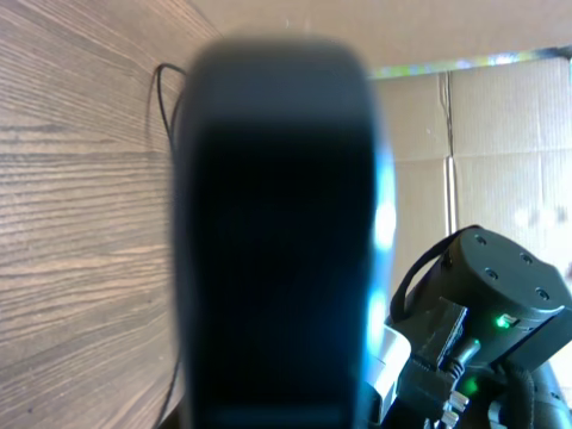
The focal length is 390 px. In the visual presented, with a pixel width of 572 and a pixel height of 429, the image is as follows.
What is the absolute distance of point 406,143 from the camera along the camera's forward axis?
3.244 ft

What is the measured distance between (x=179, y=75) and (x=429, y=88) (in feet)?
2.209

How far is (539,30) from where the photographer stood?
0.785 metres

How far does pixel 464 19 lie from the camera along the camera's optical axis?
72.5 centimetres

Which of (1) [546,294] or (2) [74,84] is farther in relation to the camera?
(2) [74,84]

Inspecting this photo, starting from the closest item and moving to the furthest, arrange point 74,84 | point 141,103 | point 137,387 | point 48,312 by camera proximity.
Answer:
point 48,312, point 74,84, point 137,387, point 141,103

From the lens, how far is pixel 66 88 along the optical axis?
0.341m

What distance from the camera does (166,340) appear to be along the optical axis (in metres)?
0.483

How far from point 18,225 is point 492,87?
1007mm

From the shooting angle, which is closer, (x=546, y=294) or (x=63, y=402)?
(x=63, y=402)

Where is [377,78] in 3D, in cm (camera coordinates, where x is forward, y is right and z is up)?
(100.5, 23.2, 35.0)

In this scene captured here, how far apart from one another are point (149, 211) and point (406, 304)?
0.334 m

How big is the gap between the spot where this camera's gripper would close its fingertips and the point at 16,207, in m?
0.281

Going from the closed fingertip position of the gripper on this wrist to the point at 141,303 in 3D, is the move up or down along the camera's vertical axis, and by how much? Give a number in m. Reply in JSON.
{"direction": "down", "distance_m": 0.068}

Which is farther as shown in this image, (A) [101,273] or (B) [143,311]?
(B) [143,311]

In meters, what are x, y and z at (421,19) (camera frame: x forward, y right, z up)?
(0.714, 0.244, 0.354)

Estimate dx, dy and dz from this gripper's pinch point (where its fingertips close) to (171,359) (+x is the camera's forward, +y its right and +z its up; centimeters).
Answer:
(39.8, -14.3, -15.4)

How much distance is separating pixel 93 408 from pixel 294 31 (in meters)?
0.678

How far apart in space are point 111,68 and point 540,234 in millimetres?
957

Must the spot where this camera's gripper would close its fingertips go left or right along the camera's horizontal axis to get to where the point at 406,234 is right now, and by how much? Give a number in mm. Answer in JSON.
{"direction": "right", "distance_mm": 308}

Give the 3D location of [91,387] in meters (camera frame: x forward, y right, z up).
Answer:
(0.353, -0.184, -0.164)

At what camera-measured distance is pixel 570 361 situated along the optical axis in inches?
36.27

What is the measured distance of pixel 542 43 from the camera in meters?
0.851

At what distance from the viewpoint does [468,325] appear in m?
0.200

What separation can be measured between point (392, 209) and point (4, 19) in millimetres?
874

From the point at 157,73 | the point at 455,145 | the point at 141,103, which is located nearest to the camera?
the point at 141,103

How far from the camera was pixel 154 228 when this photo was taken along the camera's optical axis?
47.1cm
